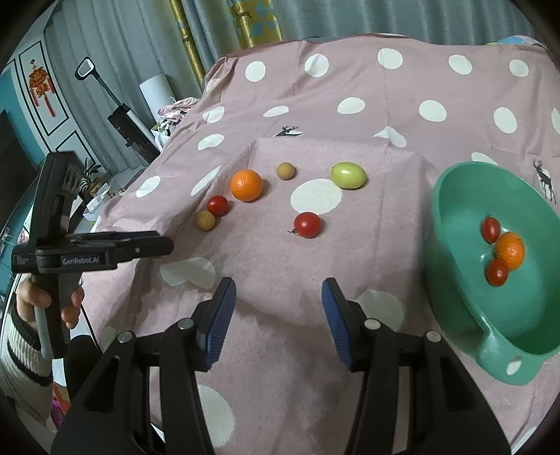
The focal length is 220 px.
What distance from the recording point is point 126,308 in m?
0.204

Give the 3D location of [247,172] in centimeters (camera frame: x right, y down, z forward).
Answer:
(-4.7, -7.7, 28.7)

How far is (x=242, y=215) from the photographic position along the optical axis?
291 millimetres

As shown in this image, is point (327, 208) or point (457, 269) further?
point (327, 208)

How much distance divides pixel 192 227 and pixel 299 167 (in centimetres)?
18.4

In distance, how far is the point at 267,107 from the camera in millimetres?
546

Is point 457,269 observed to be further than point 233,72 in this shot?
No

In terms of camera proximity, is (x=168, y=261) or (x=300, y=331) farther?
(x=168, y=261)

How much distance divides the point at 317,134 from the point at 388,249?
284 mm

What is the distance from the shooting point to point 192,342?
6.8cm

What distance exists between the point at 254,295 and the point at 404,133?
0.378m

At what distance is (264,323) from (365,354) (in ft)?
0.355

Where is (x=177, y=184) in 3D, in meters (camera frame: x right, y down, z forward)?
(-0.206, -0.086, 0.387)

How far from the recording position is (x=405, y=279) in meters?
0.148

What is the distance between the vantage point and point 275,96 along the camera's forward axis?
0.537 metres

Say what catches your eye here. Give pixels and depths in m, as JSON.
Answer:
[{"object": "green fruit", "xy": [349, 175], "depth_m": 0.257}, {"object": "green bowl", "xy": [455, 196], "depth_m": 0.171}, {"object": "pink polka-dot cloth", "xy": [403, 88], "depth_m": 0.374}, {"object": "lone cherry tomato", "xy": [307, 225], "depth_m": 0.227}, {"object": "tan fruit", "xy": [205, 221], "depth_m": 0.275}, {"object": "orange", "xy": [246, 184], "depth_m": 0.283}]

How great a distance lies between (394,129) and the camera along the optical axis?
342mm

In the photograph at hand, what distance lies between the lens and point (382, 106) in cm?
39.5
